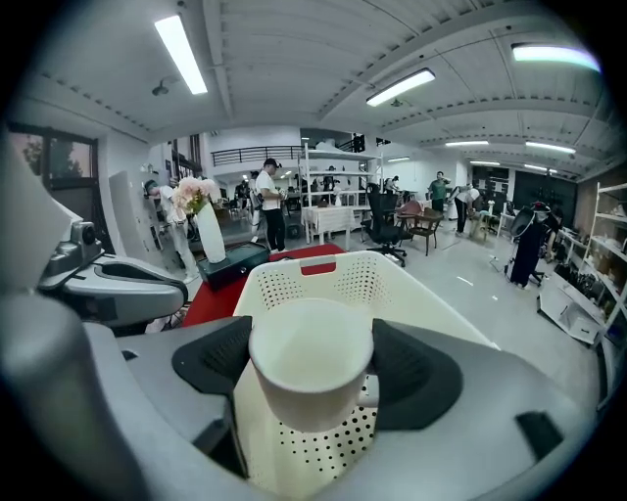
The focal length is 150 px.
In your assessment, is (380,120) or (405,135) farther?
(405,135)

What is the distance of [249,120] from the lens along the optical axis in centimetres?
239.4

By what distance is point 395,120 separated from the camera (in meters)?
2.75

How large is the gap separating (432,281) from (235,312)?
2.15 m

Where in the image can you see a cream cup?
(312,363)

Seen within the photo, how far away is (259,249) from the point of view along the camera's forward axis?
56.1 cm

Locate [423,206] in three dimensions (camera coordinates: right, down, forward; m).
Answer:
(2.322, -0.885, 2.658)

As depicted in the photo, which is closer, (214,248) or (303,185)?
(214,248)

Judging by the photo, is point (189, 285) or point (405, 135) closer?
point (189, 285)

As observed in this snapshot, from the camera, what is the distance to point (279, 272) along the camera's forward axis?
27.6 cm

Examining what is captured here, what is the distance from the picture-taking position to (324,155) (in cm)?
283.3

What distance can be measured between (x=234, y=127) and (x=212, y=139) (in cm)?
148.0

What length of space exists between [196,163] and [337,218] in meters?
4.53

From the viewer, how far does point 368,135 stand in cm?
338.7

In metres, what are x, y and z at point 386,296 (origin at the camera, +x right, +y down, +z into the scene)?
(0.138, 0.090, 0.258)

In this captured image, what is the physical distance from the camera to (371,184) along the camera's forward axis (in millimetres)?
1812

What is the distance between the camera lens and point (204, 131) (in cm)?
219.3

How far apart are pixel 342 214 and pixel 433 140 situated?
14.630ft
